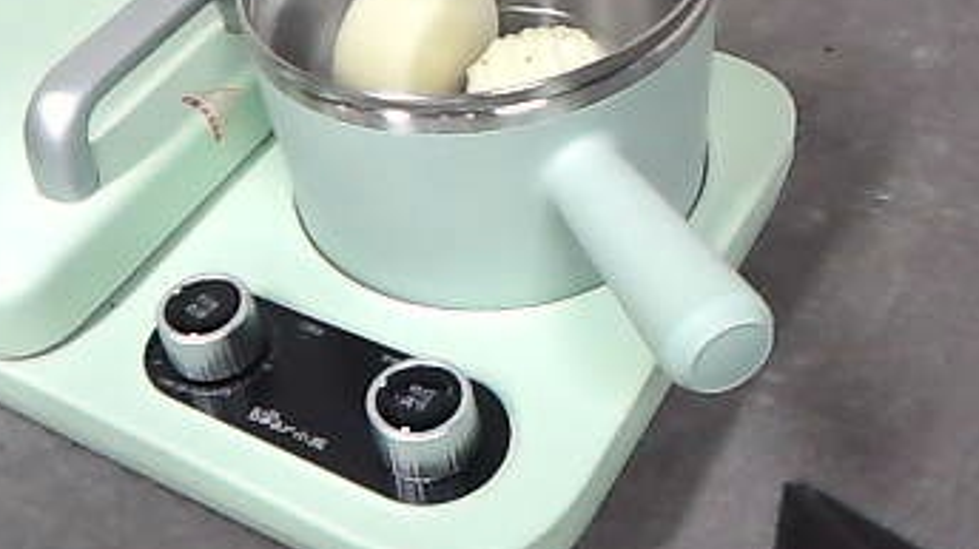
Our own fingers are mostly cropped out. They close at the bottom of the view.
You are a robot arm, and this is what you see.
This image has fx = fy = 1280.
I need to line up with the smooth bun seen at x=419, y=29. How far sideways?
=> Estimate: 0.027 m right.
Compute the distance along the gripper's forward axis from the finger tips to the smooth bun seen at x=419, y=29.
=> Something like 0.330 m.
